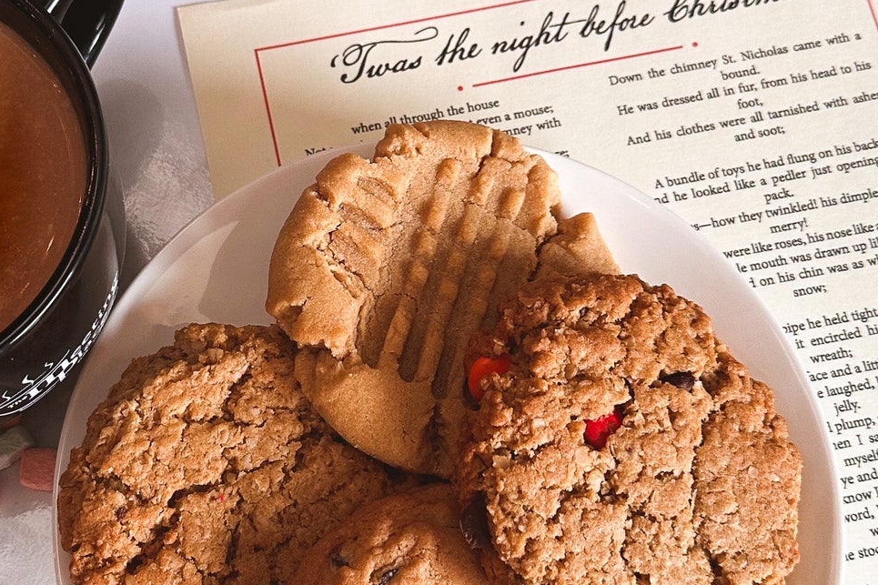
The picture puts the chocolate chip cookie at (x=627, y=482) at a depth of 43 cm.
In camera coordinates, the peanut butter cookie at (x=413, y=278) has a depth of 46 cm.
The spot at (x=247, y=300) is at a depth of 48 cm.
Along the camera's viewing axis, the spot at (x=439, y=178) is 46 cm out.
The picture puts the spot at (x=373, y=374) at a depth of 44 cm.
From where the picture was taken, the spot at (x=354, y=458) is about 46 cm away.
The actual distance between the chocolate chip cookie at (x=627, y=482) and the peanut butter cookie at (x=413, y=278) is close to 8 cm.
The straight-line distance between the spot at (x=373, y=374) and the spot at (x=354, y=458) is 3 cm.
